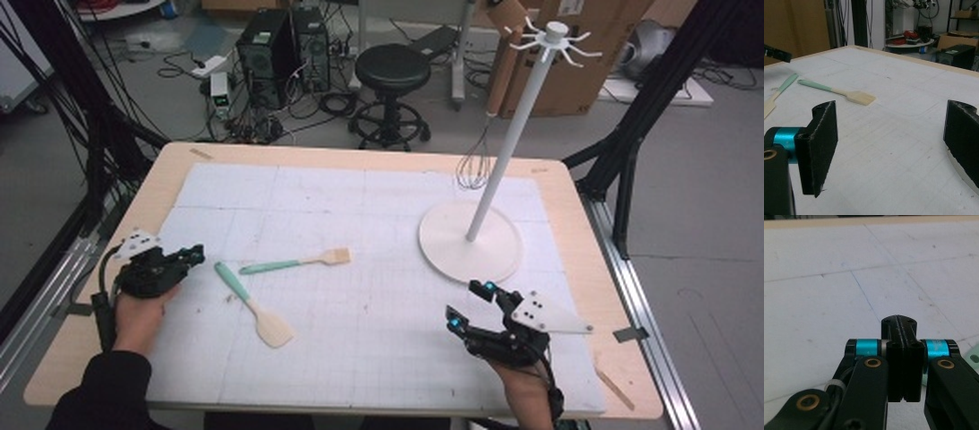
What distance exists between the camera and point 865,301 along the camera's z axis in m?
0.19

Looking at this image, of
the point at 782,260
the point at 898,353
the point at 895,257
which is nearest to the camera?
the point at 898,353

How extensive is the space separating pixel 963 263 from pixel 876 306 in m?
0.16

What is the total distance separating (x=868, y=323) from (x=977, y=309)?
118mm

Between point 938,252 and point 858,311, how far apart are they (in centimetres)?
17.2

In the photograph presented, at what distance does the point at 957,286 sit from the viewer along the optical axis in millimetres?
225

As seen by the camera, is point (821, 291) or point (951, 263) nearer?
point (821, 291)

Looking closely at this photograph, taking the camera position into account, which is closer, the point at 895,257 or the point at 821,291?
the point at 821,291

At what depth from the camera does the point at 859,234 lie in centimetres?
29.8

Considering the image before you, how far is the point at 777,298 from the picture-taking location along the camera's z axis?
186 mm

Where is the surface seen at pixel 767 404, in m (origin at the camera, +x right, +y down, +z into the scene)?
(-0.064, 0.050, 0.121)

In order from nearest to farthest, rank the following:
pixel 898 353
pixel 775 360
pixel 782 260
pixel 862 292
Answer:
pixel 898 353
pixel 775 360
pixel 862 292
pixel 782 260

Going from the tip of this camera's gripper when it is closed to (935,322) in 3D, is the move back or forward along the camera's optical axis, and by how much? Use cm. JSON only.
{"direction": "forward", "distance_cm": 6.8}

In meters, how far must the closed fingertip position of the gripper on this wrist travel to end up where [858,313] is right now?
0.07

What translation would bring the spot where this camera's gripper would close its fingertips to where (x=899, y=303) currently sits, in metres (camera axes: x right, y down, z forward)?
(0.015, -0.027, 0.083)

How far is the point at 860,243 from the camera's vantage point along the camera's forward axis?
0.28 metres

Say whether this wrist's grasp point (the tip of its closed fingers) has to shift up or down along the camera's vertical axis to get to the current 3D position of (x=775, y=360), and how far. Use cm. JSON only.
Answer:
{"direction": "down", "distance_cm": 2.0}

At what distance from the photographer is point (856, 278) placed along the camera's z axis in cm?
21.8

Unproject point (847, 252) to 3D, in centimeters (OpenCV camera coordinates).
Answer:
(-3.1, -9.3, 25.8)

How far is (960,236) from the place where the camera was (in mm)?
330

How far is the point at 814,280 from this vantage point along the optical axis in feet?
0.69

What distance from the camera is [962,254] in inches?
11.18

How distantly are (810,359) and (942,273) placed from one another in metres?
0.19

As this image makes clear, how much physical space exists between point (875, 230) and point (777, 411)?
0.29 m

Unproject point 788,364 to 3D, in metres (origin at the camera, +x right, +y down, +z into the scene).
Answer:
(-0.059, 0.030, 0.140)

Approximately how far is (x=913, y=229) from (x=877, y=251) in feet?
0.37

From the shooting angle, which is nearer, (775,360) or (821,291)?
(775,360)
